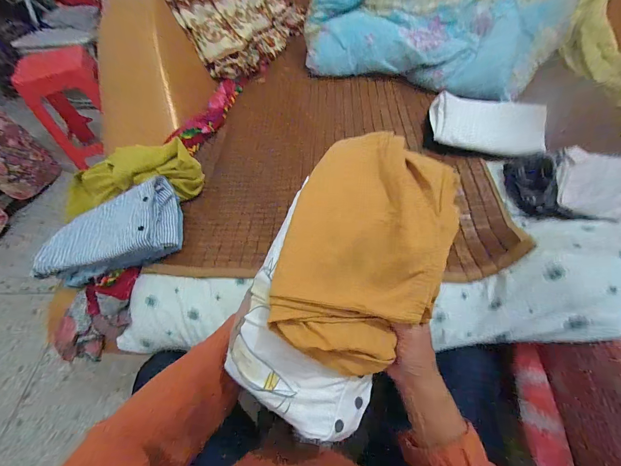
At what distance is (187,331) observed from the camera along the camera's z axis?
0.535 m

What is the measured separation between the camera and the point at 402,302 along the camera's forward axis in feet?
0.895

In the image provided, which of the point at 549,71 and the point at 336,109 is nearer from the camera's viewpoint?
the point at 336,109

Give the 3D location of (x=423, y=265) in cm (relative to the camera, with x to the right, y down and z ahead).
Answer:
(11.4, 3.3, 27.7)

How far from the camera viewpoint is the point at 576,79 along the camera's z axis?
1.008 m

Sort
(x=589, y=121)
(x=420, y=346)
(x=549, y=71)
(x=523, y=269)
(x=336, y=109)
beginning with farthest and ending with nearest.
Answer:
(x=549, y=71)
(x=589, y=121)
(x=336, y=109)
(x=523, y=269)
(x=420, y=346)

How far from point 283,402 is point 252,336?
0.072 metres

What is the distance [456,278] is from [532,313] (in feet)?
0.456

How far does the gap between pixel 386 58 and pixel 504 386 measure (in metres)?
0.954

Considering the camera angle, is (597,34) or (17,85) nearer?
(597,34)

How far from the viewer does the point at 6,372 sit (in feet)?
3.008

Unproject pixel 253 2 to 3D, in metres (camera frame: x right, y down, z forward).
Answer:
(-0.243, -0.987, 1.168)

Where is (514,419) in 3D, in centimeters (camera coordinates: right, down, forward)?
(32.5, 29.7, 43.6)

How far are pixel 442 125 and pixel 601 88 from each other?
2.342 ft

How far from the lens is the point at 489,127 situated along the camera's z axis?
2.298ft

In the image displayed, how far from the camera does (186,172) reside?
0.653 metres

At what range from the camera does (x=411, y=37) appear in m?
0.894

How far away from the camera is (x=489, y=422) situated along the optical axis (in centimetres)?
46.1

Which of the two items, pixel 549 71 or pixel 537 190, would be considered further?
pixel 549 71

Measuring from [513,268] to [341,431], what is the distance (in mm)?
399

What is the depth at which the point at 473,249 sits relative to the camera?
1.805ft

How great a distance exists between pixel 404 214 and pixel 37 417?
3.940ft

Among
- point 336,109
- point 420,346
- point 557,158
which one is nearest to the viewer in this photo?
point 420,346
